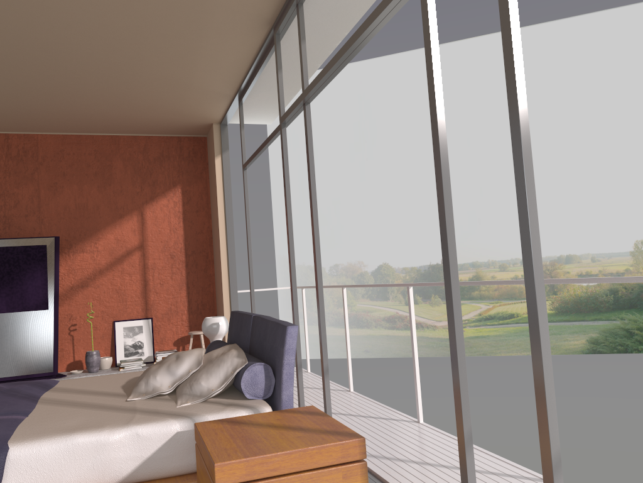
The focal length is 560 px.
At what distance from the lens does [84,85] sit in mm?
5325

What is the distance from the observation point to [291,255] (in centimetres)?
423

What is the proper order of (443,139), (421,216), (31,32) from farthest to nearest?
(421,216) → (31,32) → (443,139)

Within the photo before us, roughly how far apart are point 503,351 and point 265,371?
803 inches

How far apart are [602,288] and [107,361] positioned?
18947 mm

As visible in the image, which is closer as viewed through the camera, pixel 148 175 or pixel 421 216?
pixel 148 175

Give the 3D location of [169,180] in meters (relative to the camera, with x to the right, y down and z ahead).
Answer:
(-1.96, -0.79, 7.21)

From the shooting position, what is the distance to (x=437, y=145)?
7.15 feet

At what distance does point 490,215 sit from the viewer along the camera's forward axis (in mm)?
21955

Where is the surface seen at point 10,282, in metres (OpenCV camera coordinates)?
(-3.42, 0.45, 6.14)

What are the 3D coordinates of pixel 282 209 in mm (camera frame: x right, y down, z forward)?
(-1742, -1459, 25116)

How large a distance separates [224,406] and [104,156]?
513cm

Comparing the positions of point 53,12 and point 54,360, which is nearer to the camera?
point 53,12

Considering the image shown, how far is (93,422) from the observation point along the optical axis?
2610 millimetres

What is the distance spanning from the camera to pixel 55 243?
6.36 metres

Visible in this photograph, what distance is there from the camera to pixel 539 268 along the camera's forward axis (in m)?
1.75

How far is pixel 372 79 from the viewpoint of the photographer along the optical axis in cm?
2386

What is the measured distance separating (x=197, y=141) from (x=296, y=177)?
17.6 m

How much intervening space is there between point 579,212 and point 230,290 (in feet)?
58.4

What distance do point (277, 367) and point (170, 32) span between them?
2871 mm

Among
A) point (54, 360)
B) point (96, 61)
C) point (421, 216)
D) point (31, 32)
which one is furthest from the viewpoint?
point (421, 216)

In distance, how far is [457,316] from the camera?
83.7 inches
